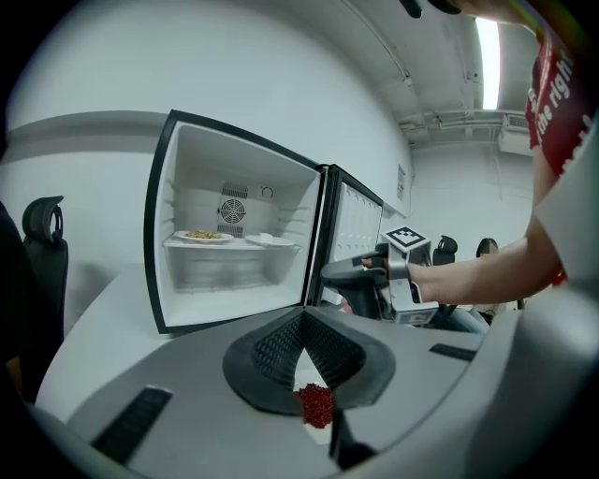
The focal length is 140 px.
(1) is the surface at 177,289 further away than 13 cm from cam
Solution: Yes.
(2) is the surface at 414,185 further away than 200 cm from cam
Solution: Yes.
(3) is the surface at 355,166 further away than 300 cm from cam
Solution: No.
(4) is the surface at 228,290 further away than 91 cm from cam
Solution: No.
